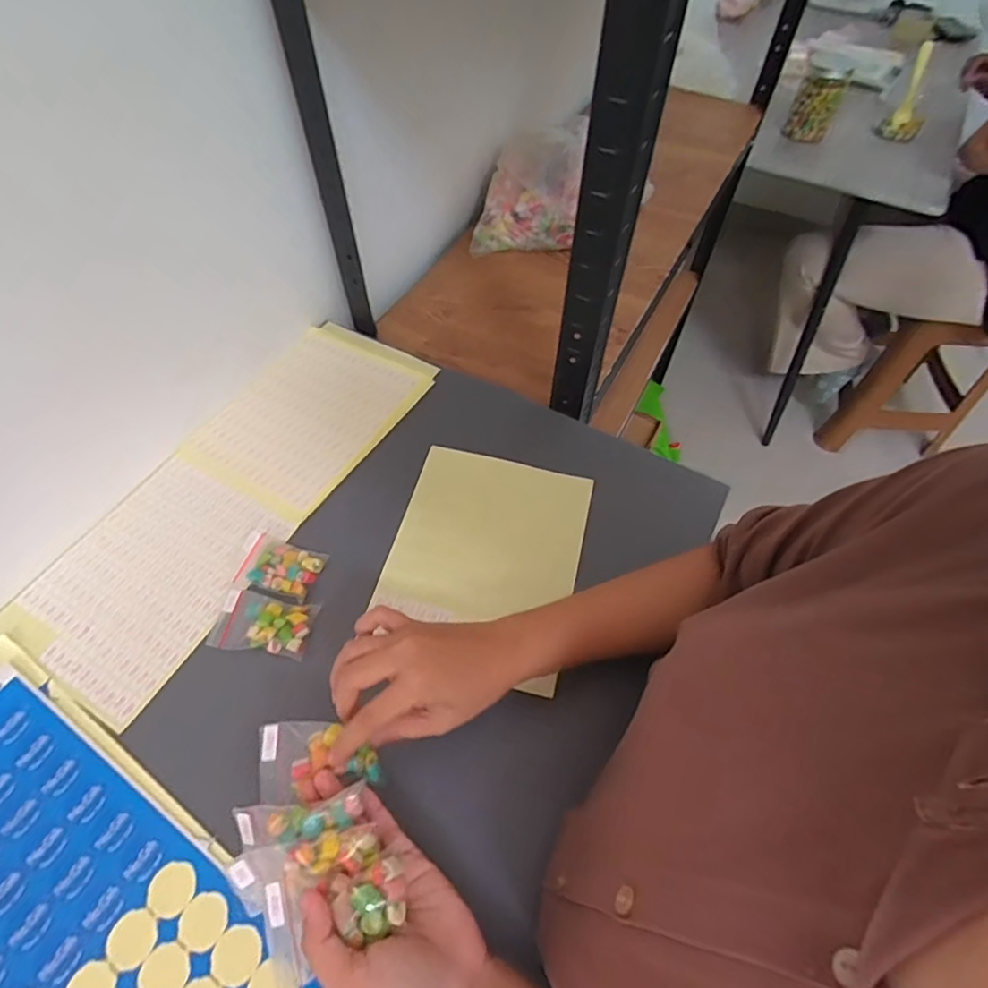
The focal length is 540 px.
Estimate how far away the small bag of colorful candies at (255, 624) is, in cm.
44.1
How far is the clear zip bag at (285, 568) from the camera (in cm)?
47.2
